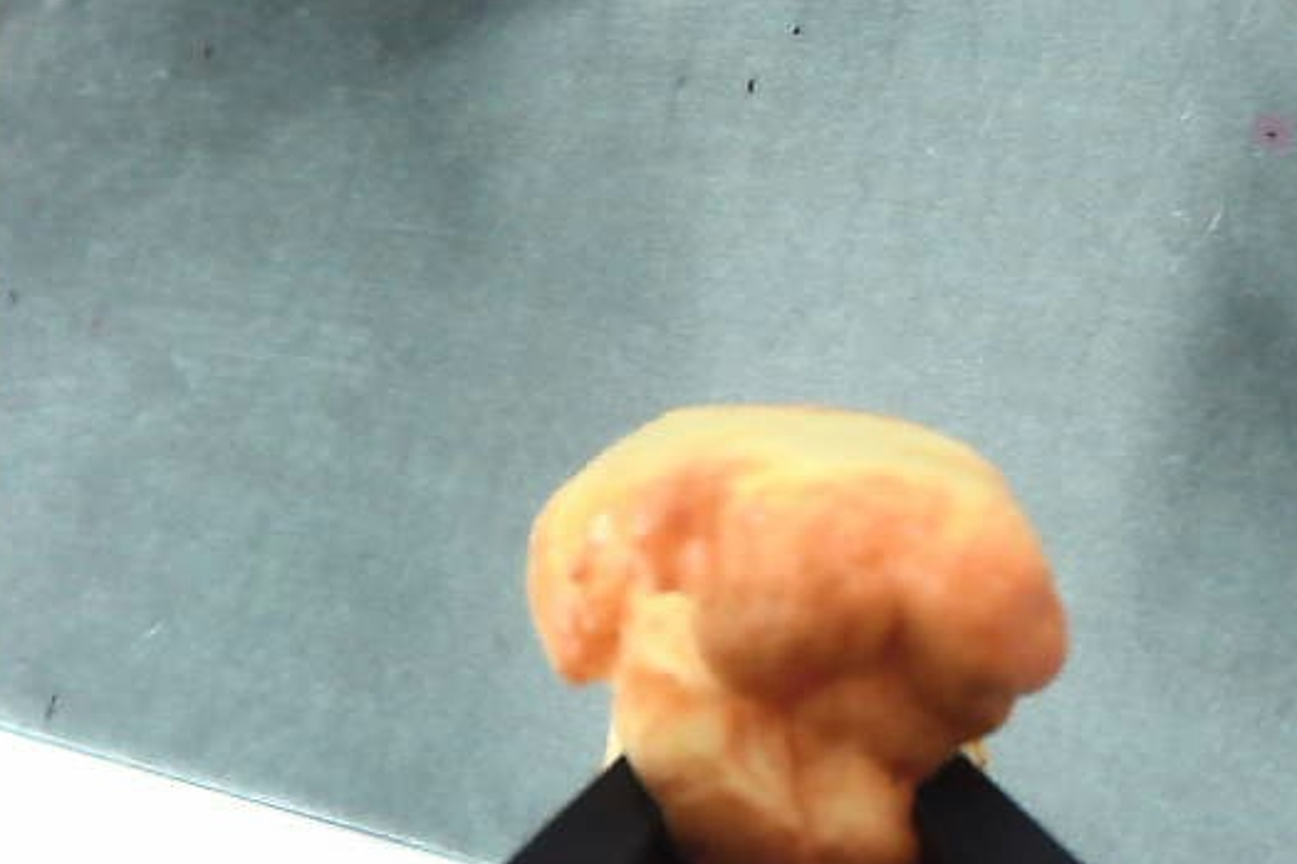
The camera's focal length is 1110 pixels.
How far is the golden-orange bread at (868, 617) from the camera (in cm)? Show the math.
Physical size: about 3.9 cm
Edge pixels: (638, 771), (1021, 516)
Apparent size = sqrt((1021 - 638)^2 + (771 - 516)^2) = 460 px
Distance from the camera = focal length * physical size / apparent size = 1110 * 3.9 / 460 = 9.4 cm
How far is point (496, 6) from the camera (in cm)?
38.7
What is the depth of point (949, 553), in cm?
9.0
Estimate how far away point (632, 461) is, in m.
0.099
